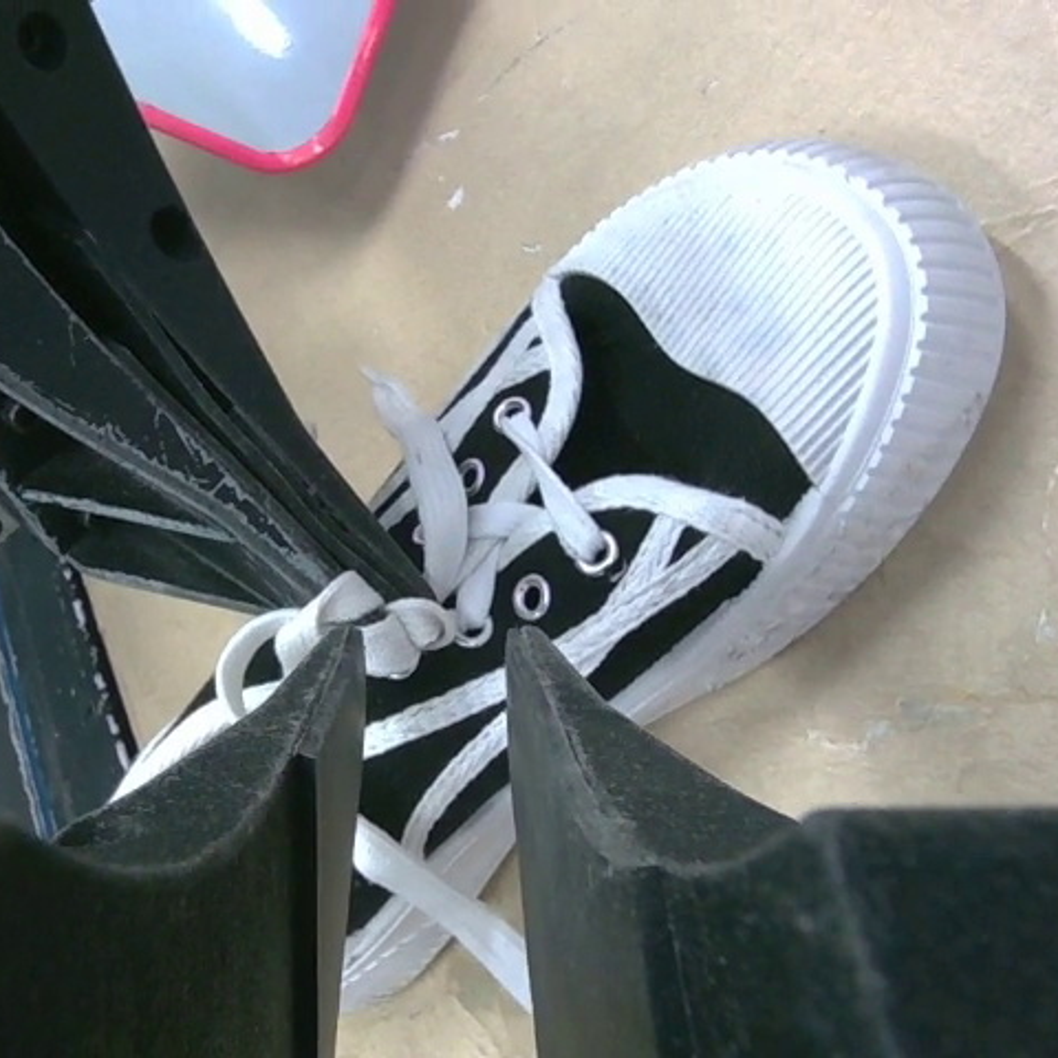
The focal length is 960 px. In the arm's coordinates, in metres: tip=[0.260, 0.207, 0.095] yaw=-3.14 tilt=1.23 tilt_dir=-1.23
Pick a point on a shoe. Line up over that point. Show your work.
Shoe: at (682, 461)
Spot straight below the gripper: (699, 670)
Offset right in the picture ≈ 0.021 m
Offset up in the picture ≈ 0.034 m
Picture right, in the arm's axes = (cos(yaw), sin(yaw)) = (cos(-3.14), sin(-3.14)) = (-1.000, -0.002)
Picture up, in the arm's axes = (-sin(yaw), cos(yaw)) = (0.002, -1.000)
Move = offset right · picture right + offset up · picture up = 0.021 · (-1.000, -0.002) + 0.034 · (0.002, -1.000) = (-0.021, -0.034) m
New position = tip + move = (0.260, 0.207) + (-0.021, -0.034) = (0.239, 0.173) m
Length of the move = √((-0.021)² + (-0.034)²) = 0.040 m
Lined up already (within 0.02 m)? 0.040 ≥ 0.02, so no
